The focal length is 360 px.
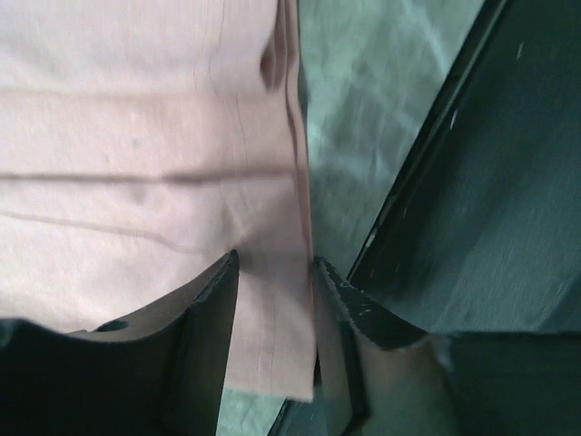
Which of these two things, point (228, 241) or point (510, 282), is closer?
point (510, 282)

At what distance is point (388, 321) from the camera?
8.1 cm

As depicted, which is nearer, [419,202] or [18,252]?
[419,202]

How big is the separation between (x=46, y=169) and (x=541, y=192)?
0.21 meters

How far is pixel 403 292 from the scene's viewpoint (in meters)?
0.14

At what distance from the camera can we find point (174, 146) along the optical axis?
15.3 centimetres

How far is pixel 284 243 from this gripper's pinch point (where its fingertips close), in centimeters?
0.9

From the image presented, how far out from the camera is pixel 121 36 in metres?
0.14

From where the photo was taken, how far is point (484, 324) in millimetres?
139

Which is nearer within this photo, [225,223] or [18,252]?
[225,223]

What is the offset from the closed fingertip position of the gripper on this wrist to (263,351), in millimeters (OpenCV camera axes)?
(-7, 47, 25)

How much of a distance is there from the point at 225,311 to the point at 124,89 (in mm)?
104

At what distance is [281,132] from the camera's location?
13.9 cm

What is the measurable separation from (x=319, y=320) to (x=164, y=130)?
0.10 metres

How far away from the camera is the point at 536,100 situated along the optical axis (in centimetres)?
11.3

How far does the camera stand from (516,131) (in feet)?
0.38

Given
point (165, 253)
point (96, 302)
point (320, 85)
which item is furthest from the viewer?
point (96, 302)

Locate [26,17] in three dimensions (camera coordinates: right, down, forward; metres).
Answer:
(-0.114, -0.088, 0.152)

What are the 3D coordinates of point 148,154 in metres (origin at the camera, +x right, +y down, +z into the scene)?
(-0.063, -0.029, 0.158)

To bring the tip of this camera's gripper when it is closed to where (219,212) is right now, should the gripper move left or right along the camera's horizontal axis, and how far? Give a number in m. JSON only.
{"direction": "left", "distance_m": 0.025}

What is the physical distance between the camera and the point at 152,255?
0.573 feet

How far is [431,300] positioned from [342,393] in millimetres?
88

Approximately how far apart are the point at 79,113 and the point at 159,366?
0.14 meters

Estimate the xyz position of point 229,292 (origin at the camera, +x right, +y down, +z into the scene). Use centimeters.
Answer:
(-2.1, 2.6, 12.7)

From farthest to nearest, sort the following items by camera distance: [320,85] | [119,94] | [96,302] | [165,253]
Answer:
[96,302], [165,253], [119,94], [320,85]

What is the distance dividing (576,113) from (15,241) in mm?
262

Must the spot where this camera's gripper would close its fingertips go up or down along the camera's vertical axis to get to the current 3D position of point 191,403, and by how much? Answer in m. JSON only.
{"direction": "down", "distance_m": 0.025}
